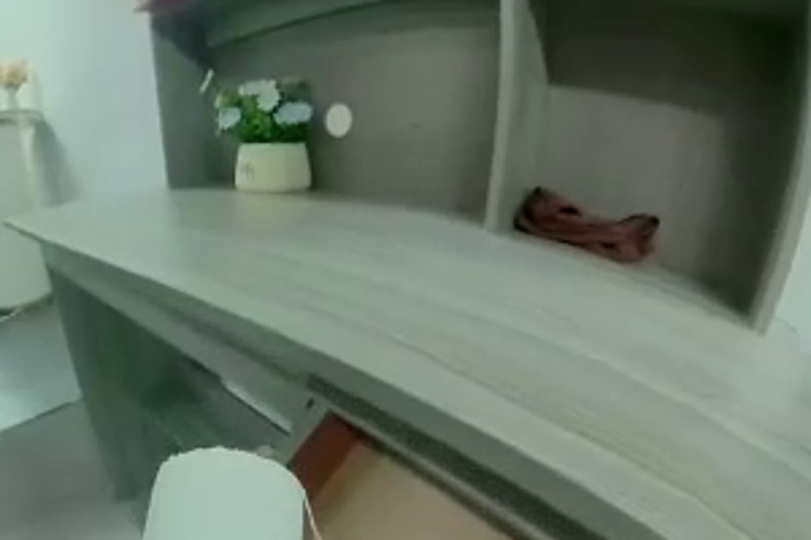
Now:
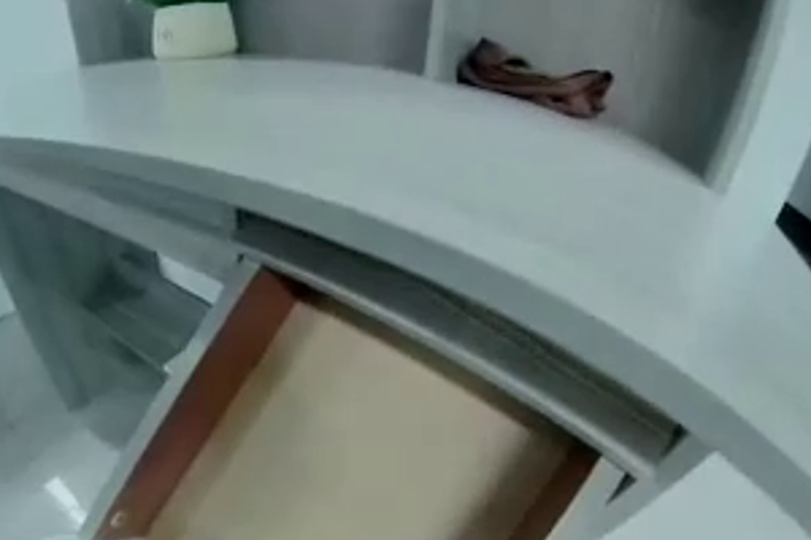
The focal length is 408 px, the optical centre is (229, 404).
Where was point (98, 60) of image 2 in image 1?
[184, 183]
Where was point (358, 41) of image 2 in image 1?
[423, 180]
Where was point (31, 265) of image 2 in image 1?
[101, 360]
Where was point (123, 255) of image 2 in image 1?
[188, 360]
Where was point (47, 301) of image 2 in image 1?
[111, 395]
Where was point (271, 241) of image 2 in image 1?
[337, 396]
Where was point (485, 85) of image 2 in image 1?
[539, 233]
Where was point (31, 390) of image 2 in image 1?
[82, 476]
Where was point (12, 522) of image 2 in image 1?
out of view
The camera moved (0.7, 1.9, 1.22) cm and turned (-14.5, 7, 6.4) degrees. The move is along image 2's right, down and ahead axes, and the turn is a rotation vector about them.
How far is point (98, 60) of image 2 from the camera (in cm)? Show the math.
Match in image 1: (184, 183)
Lens distortion: too large to triangulate
Depth by eye ~ 73.5 cm
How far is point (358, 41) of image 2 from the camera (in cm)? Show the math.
Match in image 1: (423, 180)
Lens distortion: too large to triangulate
Depth by eye ~ 50.5 cm
